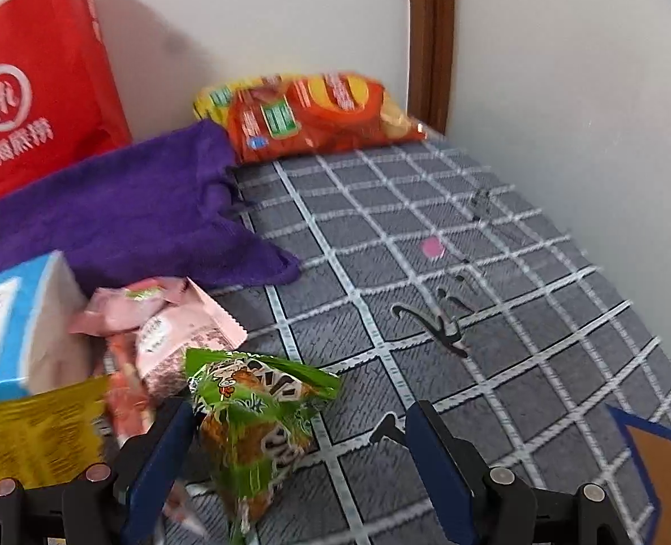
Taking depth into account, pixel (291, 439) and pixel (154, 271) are 13.1 centimeters apart.
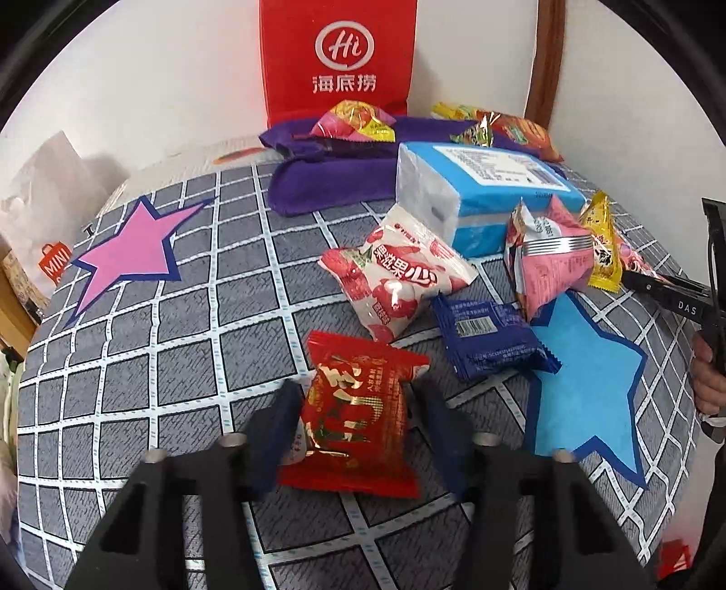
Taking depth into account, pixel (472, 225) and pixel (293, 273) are 11.6 centimeters apart.
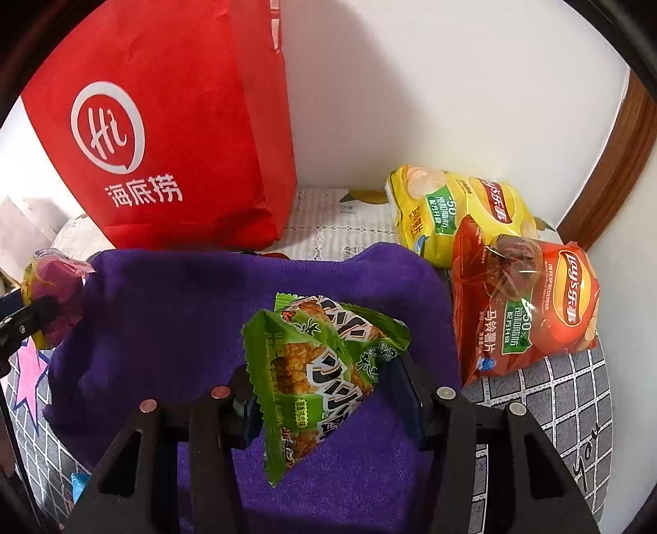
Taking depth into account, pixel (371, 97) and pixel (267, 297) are 21.3 centimeters apart.
